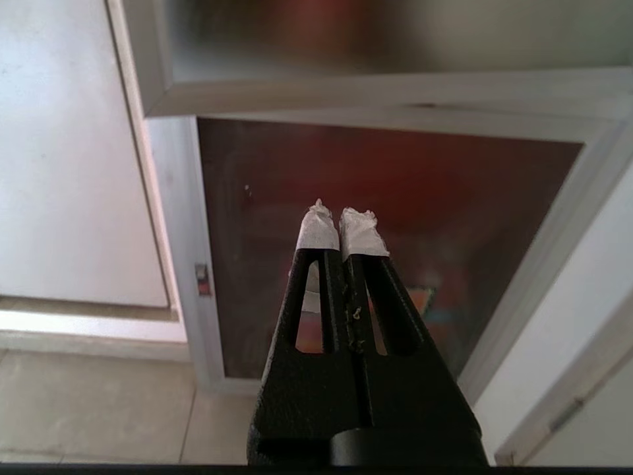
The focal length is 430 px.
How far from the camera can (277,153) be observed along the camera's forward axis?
61.9cm

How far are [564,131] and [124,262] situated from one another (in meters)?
0.97

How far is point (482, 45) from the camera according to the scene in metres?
0.46

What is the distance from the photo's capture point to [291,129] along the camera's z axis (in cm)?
59.4

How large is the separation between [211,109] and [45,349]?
46.01 inches

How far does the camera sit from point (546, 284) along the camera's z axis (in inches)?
30.79

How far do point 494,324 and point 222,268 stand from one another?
21.53 inches

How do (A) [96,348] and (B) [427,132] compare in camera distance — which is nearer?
(B) [427,132]

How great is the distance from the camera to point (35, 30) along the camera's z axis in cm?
71.1

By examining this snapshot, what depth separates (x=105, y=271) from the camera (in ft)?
3.55

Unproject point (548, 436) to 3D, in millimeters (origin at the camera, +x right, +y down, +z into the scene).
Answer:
(432, 371, 803)

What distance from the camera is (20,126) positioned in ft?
2.70

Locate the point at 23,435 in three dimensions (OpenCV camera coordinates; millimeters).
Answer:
(-756, 511, 1059)

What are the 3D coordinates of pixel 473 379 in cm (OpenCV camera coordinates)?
(35.9, 32.5, 98.9)

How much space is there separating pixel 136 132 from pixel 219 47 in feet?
1.69

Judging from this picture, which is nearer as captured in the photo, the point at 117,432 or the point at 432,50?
the point at 432,50

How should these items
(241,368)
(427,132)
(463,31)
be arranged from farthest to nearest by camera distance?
(241,368)
(427,132)
(463,31)

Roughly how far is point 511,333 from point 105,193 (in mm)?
910

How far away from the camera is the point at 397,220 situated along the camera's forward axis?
0.70m

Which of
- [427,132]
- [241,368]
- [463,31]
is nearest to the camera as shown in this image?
[463,31]

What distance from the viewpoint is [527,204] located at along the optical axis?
67.6 centimetres

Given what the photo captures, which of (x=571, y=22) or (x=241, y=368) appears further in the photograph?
(x=241, y=368)

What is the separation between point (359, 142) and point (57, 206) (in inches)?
29.00
